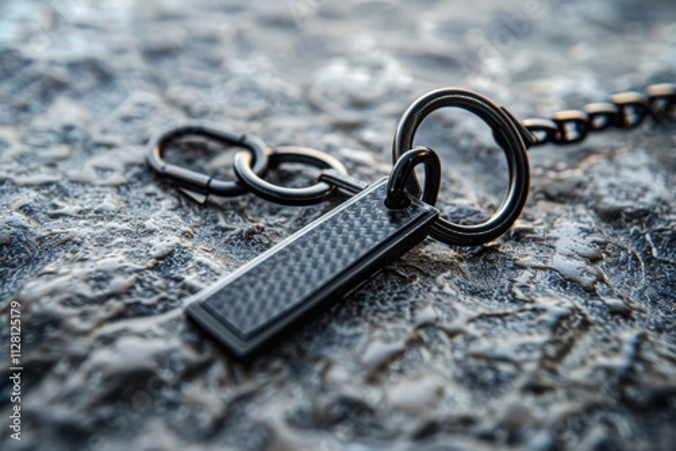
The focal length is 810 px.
Need the closer of point [95, 278] and the carabiner clasp to the camera.
(A) the carabiner clasp (B) point [95, 278]
B
From the camera's viewpoint, is point [42, 204] closer in than point [317, 72]?
(A) Yes (B) No
A
Determine whether the small metal ring located at [503, 139] is positioned at a distance of less than 3 inches from the camera.
(A) Yes (B) No
B
What distance separates the black textured tag located at [308, 270] from the camera?
(A) 5 inches (B) 8 inches (C) 12 inches
A
How far do you reckon point [317, 72] is from the small metal ring located at [503, 139]?
(A) 3 inches (B) 2 inches (C) 1 inch (D) 6 inches
A
Looking at this photo, what's the depth of point [477, 345]?
(A) 5 inches (B) 3 inches (C) 13 inches (D) 8 inches
A
